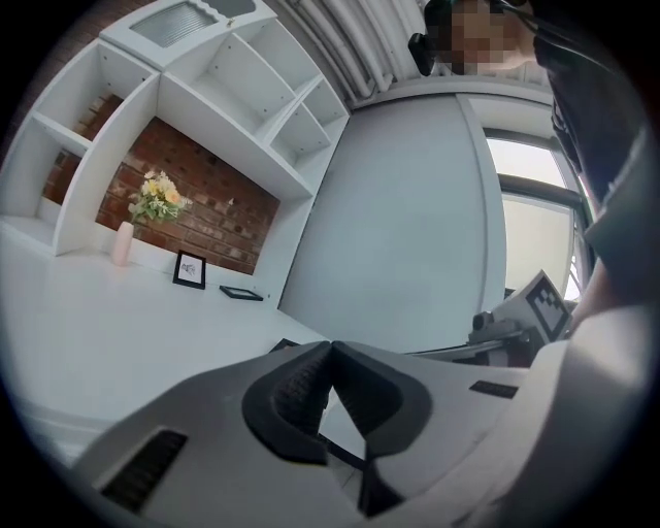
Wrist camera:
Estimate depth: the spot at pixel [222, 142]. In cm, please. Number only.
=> 40.0
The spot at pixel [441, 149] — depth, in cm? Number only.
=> 68.9
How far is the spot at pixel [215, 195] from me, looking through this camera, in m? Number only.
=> 0.573
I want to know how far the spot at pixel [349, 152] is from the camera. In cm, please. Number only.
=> 109.5
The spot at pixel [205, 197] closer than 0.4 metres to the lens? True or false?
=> False.
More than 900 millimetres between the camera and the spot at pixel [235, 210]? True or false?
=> False.
